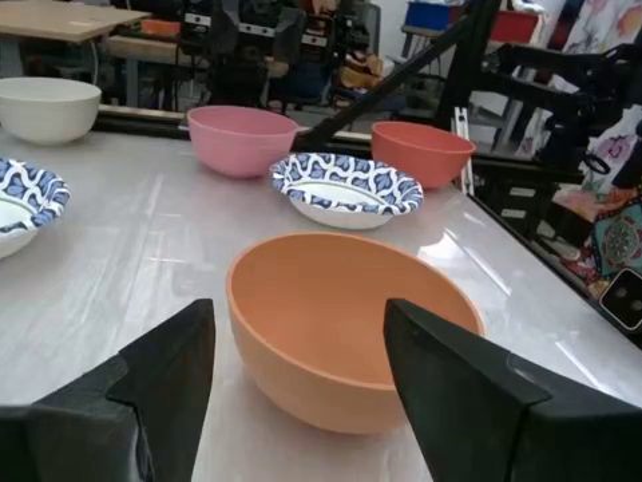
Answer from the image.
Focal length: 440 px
The gap between the jaw tips and the orange bowl seen at (313, 281) is about 22.7 centimeters.
